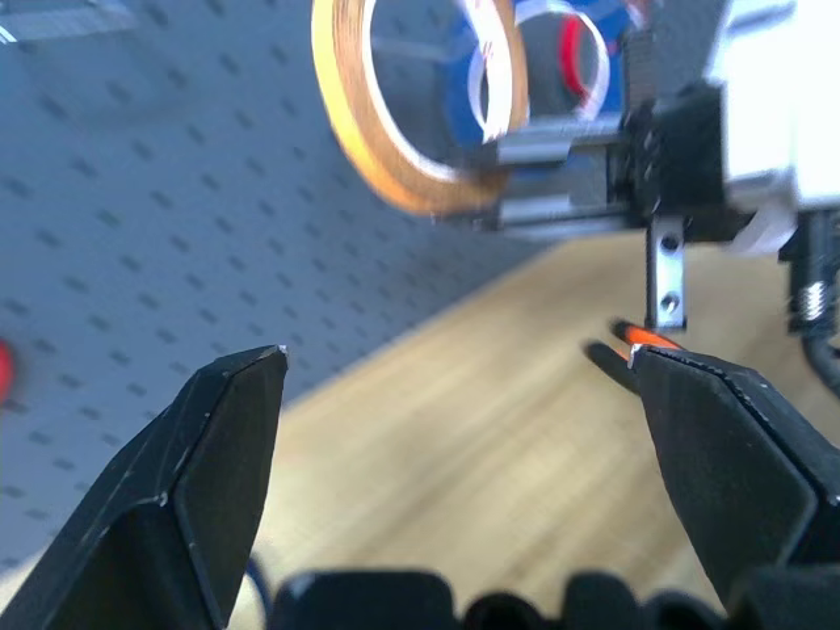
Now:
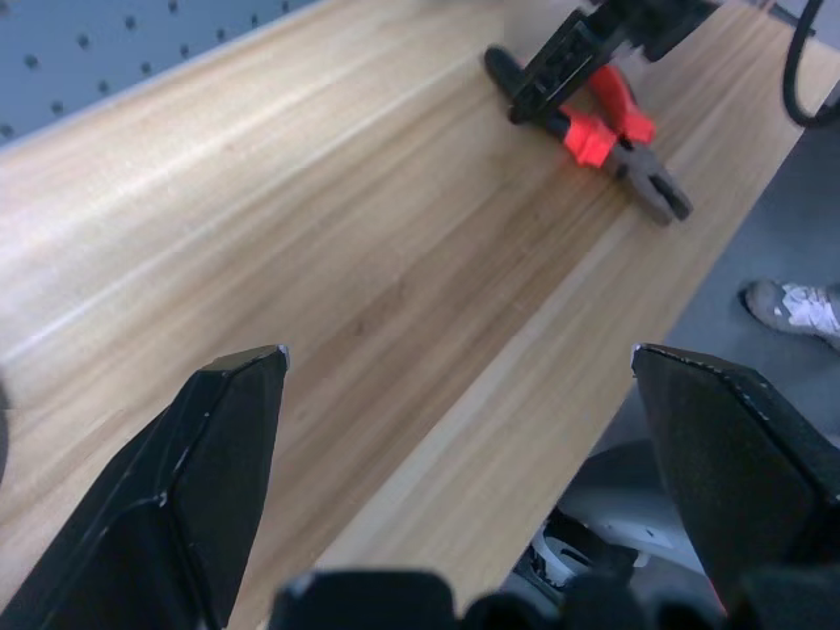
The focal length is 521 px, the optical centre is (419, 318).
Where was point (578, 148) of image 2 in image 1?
hidden
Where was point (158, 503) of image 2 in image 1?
on the gripper
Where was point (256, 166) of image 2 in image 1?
[430, 407]
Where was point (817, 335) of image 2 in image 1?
out of view
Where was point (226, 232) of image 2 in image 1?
[409, 459]
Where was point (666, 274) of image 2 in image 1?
hidden
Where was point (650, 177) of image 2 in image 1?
hidden
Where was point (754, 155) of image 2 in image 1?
out of view
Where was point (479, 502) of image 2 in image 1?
out of view
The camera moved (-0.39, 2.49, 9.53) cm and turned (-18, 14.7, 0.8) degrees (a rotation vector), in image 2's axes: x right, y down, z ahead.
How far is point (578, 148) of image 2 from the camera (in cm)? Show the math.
Match in image 1: hidden, so can't triangulate
Depth ≈ 28.9 cm
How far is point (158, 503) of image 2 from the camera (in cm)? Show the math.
Match in image 1: it moves with the camera, so can't triangulate
Depth ≈ 5.9 cm
